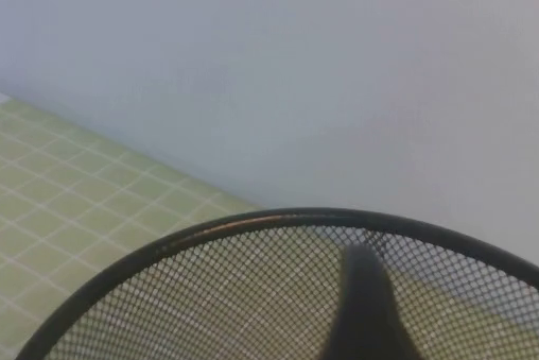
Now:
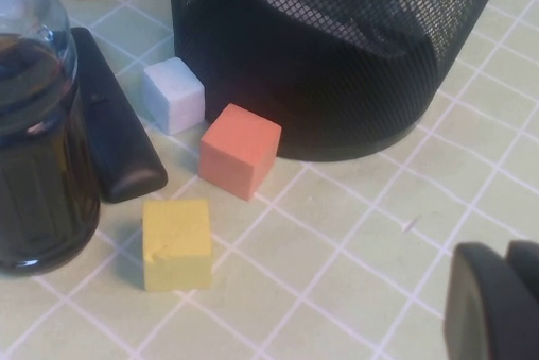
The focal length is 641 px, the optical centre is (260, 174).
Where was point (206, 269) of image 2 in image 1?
out of view
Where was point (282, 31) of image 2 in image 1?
out of view
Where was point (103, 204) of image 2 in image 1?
out of view
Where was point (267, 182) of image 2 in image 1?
out of view
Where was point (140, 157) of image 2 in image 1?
out of view
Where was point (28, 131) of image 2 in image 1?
out of view
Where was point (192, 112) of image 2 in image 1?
out of view
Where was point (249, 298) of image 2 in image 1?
out of view
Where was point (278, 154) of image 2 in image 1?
out of view
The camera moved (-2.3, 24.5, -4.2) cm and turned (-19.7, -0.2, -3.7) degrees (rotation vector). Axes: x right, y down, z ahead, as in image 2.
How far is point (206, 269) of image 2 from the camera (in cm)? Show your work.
Same point in image 1: out of view, so can't triangulate
Estimated depth ≈ 32.7 cm
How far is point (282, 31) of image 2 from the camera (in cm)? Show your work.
Same point in image 1: out of view, so can't triangulate
Estimated depth ≈ 33.9 cm
